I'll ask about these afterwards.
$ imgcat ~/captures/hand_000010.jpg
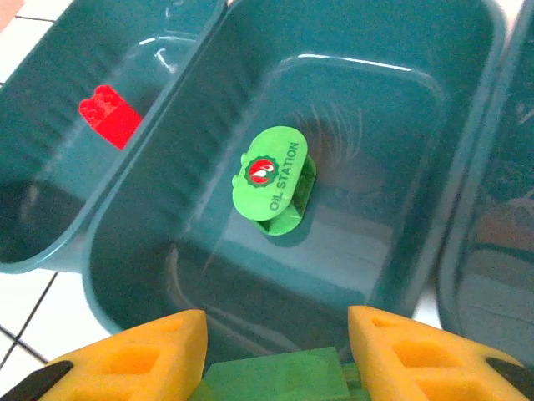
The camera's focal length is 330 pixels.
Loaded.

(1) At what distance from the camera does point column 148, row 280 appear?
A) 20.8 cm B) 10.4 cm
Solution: A
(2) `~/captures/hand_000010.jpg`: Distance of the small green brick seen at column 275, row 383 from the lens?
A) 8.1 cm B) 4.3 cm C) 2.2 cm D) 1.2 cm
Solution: A
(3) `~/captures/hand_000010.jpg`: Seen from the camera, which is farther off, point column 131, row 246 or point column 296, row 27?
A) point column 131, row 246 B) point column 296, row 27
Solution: B
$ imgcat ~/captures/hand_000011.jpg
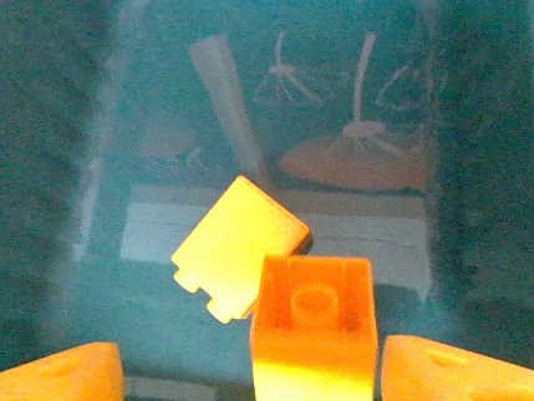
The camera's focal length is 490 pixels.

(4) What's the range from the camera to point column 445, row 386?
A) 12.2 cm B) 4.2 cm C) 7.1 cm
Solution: C
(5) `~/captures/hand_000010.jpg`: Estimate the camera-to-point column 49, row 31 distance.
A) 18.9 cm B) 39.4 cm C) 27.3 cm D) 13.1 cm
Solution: C
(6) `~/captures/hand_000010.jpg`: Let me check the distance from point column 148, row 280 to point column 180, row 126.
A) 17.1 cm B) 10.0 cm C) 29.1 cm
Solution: B
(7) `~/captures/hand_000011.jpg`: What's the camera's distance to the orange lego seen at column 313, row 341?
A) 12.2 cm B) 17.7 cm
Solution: A
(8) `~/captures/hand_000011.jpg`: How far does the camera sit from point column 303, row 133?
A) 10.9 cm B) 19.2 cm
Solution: B
